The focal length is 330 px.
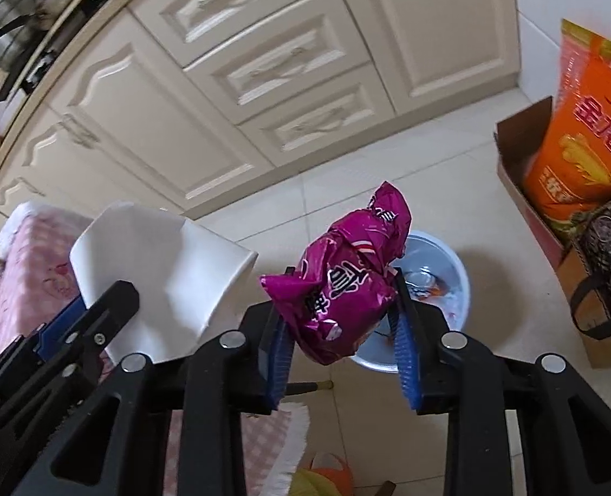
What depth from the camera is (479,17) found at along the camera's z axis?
23.16 inches

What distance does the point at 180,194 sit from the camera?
1.11 m

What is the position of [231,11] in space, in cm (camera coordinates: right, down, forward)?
(-17.4, -48.9, 56.9)

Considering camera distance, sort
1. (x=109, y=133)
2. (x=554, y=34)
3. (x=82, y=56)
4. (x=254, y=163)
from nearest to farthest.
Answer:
(x=554, y=34) → (x=82, y=56) → (x=109, y=133) → (x=254, y=163)

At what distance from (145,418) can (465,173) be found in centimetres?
92.3

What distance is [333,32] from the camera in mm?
636

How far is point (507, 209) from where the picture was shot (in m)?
0.73

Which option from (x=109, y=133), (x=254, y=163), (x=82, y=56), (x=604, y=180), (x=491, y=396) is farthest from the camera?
(x=254, y=163)

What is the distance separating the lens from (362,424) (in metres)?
0.73

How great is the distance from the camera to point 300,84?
2.507 ft

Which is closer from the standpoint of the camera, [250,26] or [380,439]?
[250,26]

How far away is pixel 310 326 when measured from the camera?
3.97 inches

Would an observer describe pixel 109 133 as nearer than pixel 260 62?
No

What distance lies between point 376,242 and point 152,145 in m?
0.96

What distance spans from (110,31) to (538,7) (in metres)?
0.98

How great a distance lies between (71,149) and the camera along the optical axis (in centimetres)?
84.3

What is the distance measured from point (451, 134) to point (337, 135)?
1.129 feet

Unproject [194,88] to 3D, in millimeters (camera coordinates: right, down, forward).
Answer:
(-289, -385, 738)

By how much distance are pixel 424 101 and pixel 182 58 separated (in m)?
0.67

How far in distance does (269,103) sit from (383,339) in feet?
2.12

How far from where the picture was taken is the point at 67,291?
0.30 metres

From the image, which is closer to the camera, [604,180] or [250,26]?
[604,180]

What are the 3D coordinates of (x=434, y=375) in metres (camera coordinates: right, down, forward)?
(0.030, 0.032, 0.073)
